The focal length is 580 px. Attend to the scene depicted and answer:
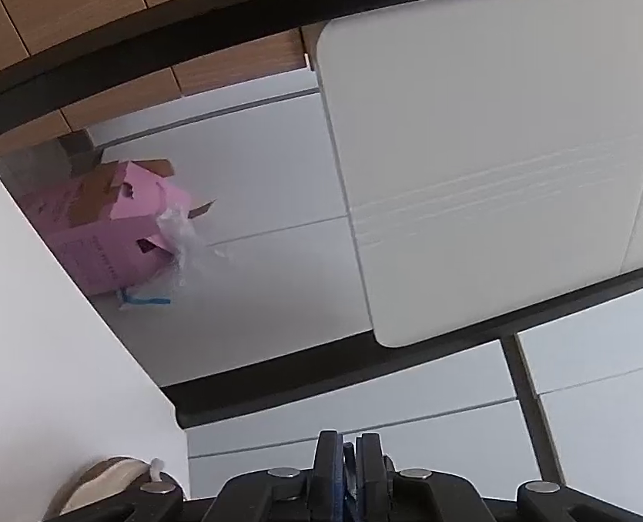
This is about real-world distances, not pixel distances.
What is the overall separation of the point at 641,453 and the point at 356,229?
49.7 cm

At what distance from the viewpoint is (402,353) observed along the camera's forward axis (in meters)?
0.485

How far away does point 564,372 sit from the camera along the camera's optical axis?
68.6cm

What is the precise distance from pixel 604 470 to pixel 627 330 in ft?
0.670

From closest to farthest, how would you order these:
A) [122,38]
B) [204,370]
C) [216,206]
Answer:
[122,38] → [204,370] → [216,206]

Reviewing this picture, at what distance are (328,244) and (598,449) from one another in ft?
1.618

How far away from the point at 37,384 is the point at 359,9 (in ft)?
0.828

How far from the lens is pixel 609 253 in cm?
46.0

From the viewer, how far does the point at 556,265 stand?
45.2 centimetres

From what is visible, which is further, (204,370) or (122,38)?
(204,370)

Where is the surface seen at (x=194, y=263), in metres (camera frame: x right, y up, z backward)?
(-0.199, -0.003, -0.894)

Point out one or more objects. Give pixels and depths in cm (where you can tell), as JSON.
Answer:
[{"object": "shoe", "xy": [109, 480]}, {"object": "pink box", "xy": [117, 233], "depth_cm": 81.1}]

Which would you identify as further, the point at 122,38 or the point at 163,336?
the point at 163,336

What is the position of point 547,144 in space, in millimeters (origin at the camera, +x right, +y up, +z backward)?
(147, 79, -355)

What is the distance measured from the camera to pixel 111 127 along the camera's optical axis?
114.9cm

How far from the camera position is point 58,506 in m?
0.265

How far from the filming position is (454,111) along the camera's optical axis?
0.322 m

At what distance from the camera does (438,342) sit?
48.6 centimetres
